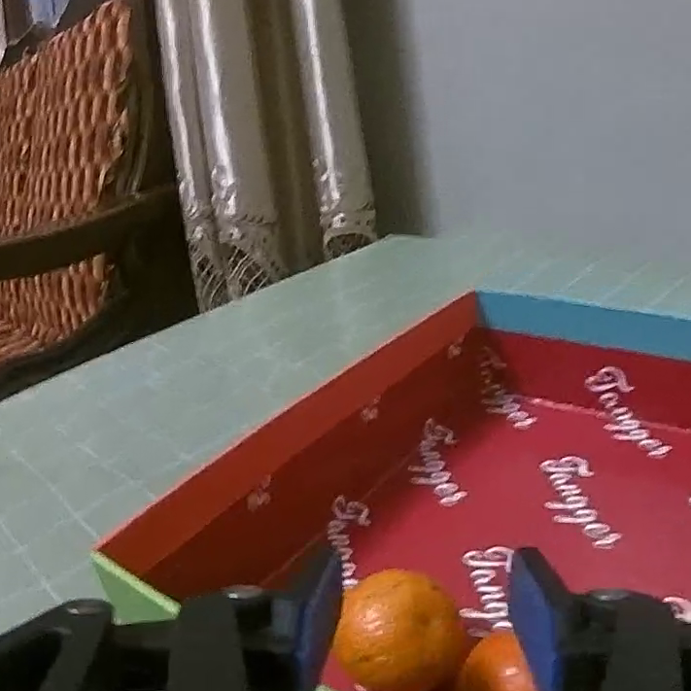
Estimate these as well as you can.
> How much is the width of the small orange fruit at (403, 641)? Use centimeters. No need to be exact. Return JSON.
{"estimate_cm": 4}
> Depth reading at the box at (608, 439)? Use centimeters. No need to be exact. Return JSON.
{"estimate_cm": 33}
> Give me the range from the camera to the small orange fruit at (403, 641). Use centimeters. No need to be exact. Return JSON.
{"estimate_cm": 20}
